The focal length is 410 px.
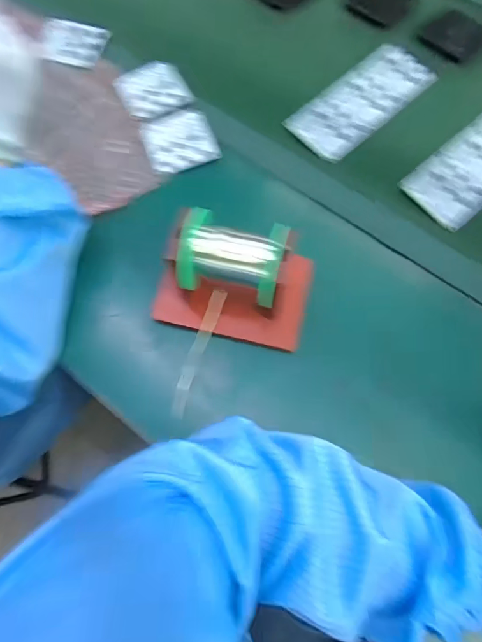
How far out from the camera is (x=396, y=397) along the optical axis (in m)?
0.440

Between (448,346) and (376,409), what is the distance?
10.2 cm

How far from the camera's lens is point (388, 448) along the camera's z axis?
0.433 m

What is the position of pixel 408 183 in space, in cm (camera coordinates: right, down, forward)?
(18.8, -15.4, 45.5)

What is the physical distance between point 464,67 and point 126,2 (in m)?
0.706

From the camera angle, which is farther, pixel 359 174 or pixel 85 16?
pixel 85 16

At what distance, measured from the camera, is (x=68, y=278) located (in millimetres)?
393

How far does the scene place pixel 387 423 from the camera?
0.441m

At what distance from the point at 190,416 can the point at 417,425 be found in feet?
0.768

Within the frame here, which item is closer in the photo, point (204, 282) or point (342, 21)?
point (204, 282)

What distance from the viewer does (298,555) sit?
0.254m

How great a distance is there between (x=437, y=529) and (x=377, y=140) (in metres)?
0.414

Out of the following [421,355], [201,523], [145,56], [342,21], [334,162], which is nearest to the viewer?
[201,523]

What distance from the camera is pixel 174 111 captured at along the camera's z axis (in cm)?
49.3

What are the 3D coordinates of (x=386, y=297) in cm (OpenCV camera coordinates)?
(16.3, -2.7, 45.5)

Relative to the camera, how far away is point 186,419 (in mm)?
358

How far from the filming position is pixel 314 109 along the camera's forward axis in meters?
0.501

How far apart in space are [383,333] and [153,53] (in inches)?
34.41

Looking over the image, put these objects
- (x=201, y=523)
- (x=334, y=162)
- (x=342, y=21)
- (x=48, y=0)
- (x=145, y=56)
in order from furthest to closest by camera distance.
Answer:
(x=145, y=56) > (x=48, y=0) > (x=342, y=21) > (x=334, y=162) > (x=201, y=523)

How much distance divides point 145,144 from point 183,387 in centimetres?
29.3

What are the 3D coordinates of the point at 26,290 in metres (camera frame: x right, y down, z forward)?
(-0.184, -0.027, 0.348)

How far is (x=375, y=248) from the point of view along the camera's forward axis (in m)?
0.456

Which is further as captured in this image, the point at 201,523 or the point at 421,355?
the point at 421,355
